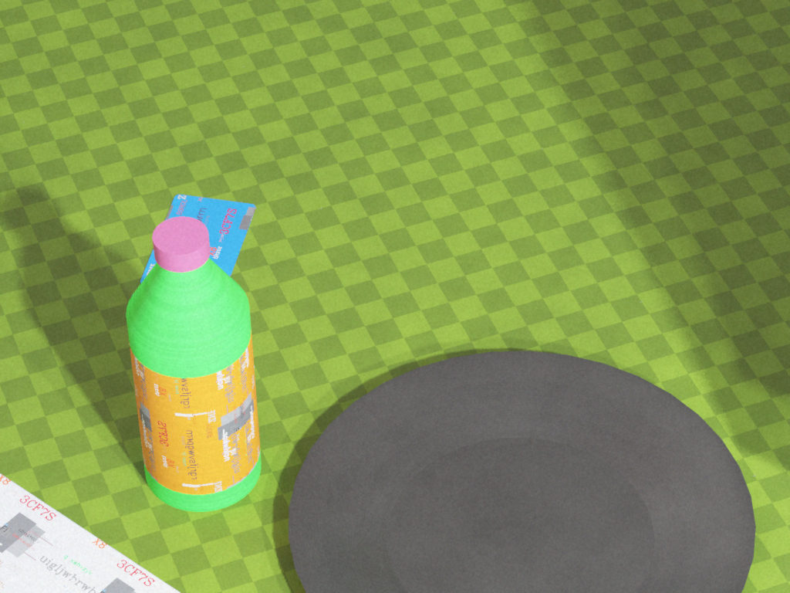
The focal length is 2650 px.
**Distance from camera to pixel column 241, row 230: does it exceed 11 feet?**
No

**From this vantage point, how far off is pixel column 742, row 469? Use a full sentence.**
The camera's distance to pixel column 742, row 469 comes out to 5.1 feet.

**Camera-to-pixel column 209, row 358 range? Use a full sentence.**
From where the picture was taken, pixel column 209, row 358 is about 4.7 feet away.

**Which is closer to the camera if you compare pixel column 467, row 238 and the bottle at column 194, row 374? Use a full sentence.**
Of pixel column 467, row 238 and the bottle at column 194, row 374, nearest the camera position is the bottle at column 194, row 374.

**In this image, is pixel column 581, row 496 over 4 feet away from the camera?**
Yes

